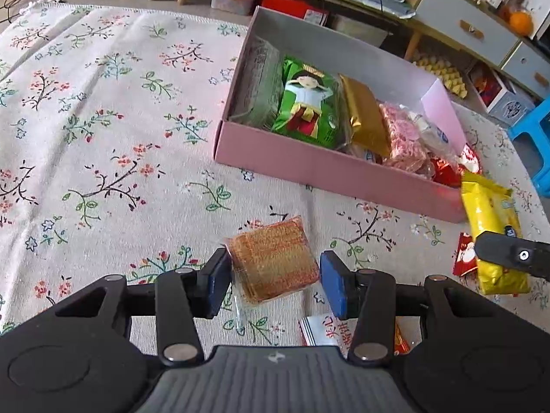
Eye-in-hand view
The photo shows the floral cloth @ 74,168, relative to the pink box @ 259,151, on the left.
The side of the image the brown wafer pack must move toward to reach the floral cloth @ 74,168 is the left.
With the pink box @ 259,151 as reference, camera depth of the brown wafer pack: closer.
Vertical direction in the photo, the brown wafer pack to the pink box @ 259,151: up.
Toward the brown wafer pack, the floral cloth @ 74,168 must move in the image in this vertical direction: down.
